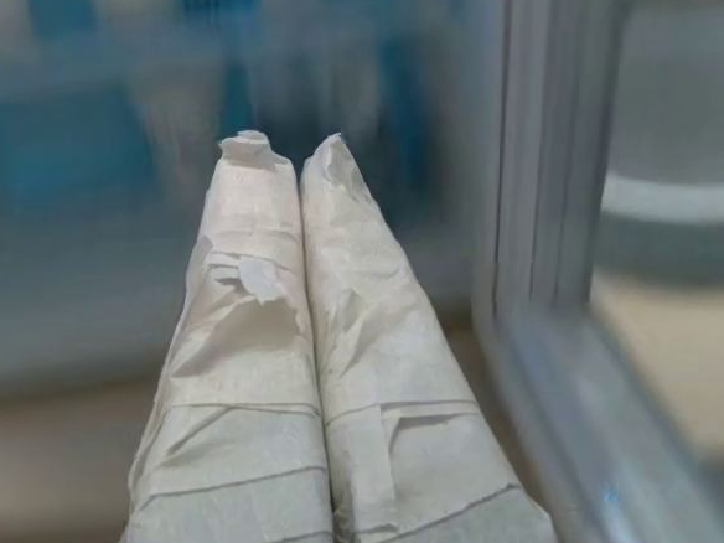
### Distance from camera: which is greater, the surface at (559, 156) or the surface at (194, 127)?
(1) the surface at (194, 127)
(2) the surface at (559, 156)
(1) the surface at (194, 127)

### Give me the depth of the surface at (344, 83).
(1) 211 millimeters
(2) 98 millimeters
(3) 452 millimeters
(3) 452 millimeters

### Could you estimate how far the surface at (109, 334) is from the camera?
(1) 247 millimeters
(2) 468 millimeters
(2) 468 millimeters

